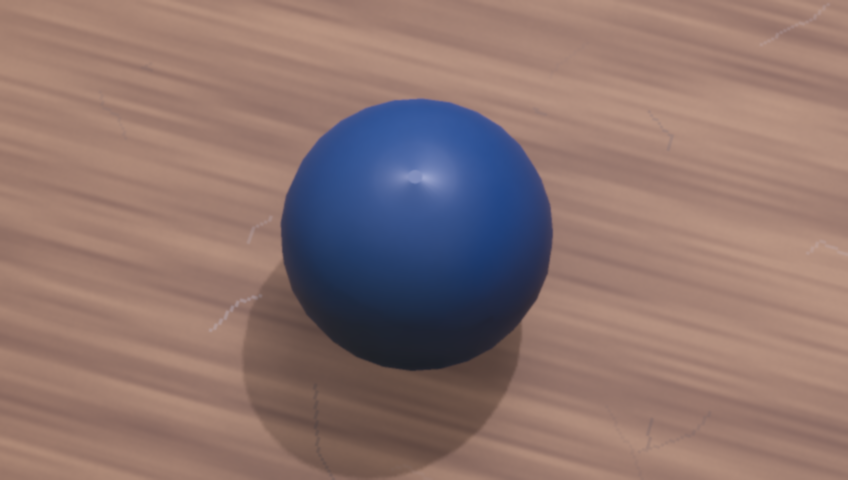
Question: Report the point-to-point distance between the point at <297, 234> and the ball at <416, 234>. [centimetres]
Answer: About 2.8 cm.

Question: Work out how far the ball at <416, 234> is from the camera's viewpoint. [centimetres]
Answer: About 56.4 cm.

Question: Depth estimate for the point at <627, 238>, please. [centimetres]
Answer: About 62.3 cm.

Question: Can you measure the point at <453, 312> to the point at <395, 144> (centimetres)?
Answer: About 3.6 cm.

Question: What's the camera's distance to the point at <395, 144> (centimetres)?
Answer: About 57.1 cm.

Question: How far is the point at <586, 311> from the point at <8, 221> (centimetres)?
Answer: About 12.9 cm.

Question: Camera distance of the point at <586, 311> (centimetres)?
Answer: About 61.6 cm.

